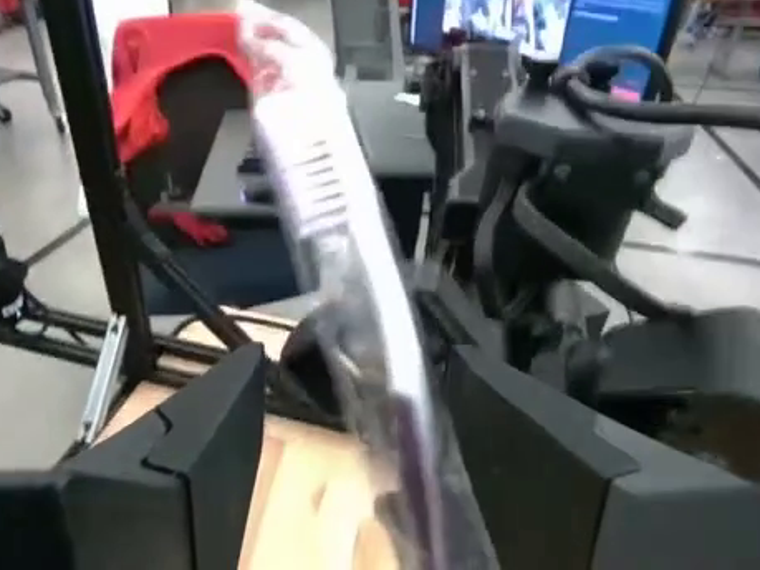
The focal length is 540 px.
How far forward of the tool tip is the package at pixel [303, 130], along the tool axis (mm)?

Roughly 27 mm ahead of the tips.

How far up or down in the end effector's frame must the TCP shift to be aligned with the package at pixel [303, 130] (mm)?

Go 44 mm up.

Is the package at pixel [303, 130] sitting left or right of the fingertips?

Left, no doubt.

